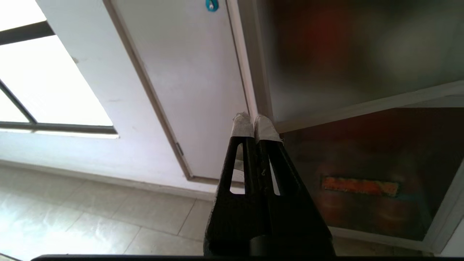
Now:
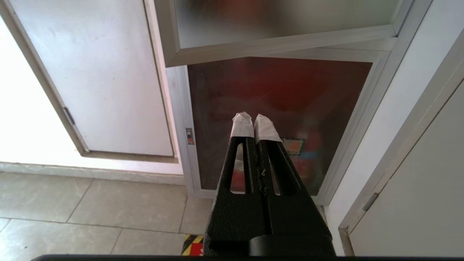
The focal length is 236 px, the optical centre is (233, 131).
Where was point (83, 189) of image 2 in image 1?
[188, 207]
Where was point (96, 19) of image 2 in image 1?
[202, 77]
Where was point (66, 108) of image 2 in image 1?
[177, 143]
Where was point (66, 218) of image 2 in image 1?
[177, 231]
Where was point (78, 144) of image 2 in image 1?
[185, 170]
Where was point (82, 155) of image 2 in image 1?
[187, 179]
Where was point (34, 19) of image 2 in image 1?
[160, 82]
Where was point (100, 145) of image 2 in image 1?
[202, 172]
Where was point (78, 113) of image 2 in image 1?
[186, 147]
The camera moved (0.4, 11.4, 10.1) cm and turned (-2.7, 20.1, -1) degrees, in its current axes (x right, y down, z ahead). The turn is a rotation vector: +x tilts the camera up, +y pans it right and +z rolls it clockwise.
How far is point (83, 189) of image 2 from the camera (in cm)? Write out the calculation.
Match in image 1: (188, 207)
Lens distortion: small
With the camera's turn undone = (188, 207) rotated by (2.7, -20.1, 1) degrees = (92, 203)
Disparity in y = 203 - 189 = 14 px
Pixels from centre = 203 - 131 = 72 px
Depth = (focal length * move down - pixels from centre * move ahead) / disparity = (236 * 11.4 - 72 * 10.1) / 14 = (2690.4 - 727.2) / 14 = 1963.2 / 14 = 140.2 cm
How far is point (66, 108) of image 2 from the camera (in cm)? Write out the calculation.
Match in image 1: (177, 143)
Lens distortion: small
With the camera's turn undone = (177, 143) rotated by (2.7, -20.1, 1) degrees = (77, 131)
Disparity in y = 131 - 108 = 23 px
Pixels from centre = 131 - 131 = 0 px
Depth = (focal length * move down - pixels from centre * move ahead) / disparity = (236 * 11.4 - 0 * 10.1) / 23 = (2690.4 - 0) / 23 = 2690.4 / 23 = 117.0 cm
